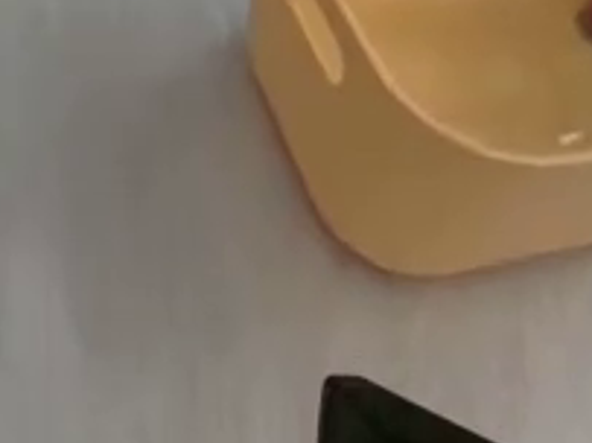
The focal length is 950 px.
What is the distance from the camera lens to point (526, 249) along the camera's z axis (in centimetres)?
29.6

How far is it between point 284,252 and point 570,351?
0.087 m

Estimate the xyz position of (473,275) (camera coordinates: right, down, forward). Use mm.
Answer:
(52, 17, 313)

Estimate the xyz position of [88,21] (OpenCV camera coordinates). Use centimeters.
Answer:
(-7.3, -7.1, 33.4)

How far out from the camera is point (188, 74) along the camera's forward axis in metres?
0.331

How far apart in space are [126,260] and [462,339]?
101 mm

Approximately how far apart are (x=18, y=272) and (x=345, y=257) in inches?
3.93

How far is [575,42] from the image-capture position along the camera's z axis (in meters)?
0.384

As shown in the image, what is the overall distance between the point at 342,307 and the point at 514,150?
0.300ft

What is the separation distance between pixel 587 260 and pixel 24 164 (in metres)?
0.178

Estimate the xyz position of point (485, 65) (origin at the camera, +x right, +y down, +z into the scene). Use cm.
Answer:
(6.3, -5.4, 36.6)

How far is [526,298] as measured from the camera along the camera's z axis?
0.313 m

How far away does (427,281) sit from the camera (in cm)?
30.7

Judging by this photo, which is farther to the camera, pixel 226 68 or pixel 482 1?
pixel 482 1

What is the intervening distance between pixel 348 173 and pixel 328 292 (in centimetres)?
3.9

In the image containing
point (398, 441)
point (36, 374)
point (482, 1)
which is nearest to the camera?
point (398, 441)

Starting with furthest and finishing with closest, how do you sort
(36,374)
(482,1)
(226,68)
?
(482,1)
(226,68)
(36,374)

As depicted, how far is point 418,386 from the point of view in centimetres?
28.5

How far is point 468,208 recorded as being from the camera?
10.14 inches

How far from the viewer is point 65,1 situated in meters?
0.337

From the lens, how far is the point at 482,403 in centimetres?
28.7

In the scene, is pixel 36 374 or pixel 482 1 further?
pixel 482 1
